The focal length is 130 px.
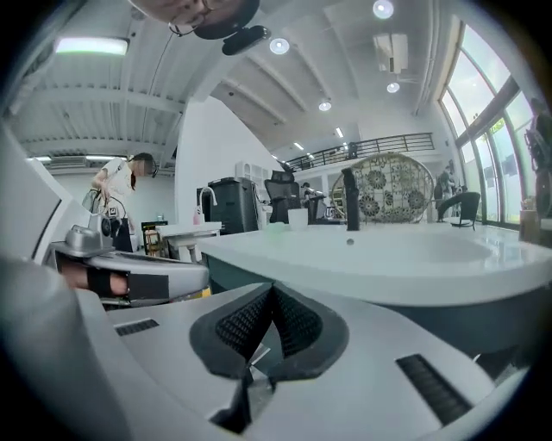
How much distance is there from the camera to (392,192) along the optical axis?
1.342 ft

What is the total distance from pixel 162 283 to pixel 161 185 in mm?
4916

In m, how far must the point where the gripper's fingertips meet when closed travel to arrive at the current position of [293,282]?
0.050

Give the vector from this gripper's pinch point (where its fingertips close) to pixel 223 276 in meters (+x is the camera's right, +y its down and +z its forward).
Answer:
(-0.107, 0.075, 0.161)

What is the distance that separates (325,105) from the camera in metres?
3.942

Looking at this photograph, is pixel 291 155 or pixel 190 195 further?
pixel 291 155

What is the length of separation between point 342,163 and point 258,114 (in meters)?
4.501

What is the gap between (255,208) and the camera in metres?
1.760

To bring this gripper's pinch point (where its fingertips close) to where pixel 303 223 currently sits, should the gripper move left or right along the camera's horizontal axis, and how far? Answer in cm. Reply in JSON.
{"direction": "right", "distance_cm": 11.7}

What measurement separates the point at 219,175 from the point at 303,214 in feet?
8.514

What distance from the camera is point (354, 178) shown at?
1.212 ft

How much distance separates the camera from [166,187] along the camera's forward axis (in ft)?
11.249

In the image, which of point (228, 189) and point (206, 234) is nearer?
point (206, 234)

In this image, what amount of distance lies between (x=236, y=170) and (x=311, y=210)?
2.230m

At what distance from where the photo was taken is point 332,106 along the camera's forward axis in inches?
166.38

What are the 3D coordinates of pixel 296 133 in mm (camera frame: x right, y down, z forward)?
(1037, -4116, 5517)

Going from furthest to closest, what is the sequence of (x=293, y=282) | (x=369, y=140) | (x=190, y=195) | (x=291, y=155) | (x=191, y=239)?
(x=291, y=155) → (x=369, y=140) → (x=190, y=195) → (x=191, y=239) → (x=293, y=282)

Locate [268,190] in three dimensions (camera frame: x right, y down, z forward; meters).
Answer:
(-0.073, -0.348, 1.578)

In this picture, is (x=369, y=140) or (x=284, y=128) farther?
(x=284, y=128)

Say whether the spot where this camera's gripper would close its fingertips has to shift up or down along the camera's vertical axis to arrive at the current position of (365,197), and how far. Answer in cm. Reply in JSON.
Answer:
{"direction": "up", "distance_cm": 14.5}

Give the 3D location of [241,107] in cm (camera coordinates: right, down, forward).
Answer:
(-148.2, -496.0, 461.8)

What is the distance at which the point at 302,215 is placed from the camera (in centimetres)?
49.5

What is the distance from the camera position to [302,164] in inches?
241.26

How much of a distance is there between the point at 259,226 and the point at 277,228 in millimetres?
1304

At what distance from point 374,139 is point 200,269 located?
6.446 m

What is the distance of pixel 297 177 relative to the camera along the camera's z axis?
20.325ft

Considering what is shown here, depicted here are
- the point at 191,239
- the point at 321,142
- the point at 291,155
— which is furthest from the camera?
the point at 291,155
